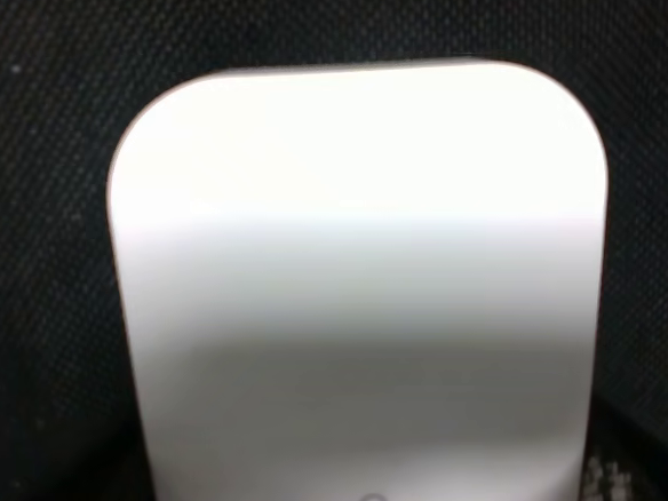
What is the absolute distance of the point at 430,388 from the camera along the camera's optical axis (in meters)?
0.09

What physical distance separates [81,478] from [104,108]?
70 mm

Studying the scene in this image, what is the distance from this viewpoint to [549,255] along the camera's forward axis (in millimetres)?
85

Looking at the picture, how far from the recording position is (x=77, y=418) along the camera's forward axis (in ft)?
0.52

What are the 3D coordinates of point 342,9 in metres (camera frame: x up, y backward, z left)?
(0.045, -0.133, -0.002)

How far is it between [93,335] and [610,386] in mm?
122

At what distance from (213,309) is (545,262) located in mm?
41

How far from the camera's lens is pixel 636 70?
0.14m

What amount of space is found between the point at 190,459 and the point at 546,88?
0.214ft

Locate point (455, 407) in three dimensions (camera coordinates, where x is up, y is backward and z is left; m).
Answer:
(-0.021, -0.092, -0.016)

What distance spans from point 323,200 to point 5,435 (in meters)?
0.12

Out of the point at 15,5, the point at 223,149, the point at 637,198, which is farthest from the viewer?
the point at 637,198

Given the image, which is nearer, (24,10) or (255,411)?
(255,411)

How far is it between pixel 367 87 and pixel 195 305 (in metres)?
0.03

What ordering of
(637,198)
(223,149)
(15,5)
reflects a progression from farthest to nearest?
(637,198) > (15,5) > (223,149)

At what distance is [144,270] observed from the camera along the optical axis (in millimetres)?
85

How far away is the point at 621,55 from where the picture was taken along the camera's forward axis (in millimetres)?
142

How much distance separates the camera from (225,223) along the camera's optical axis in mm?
83

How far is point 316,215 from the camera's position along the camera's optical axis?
82mm

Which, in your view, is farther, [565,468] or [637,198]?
[637,198]

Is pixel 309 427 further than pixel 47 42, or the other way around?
pixel 47 42

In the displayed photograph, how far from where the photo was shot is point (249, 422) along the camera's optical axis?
0.09 meters

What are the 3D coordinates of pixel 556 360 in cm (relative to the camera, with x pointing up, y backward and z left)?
(-1.4, -9.0, -2.9)
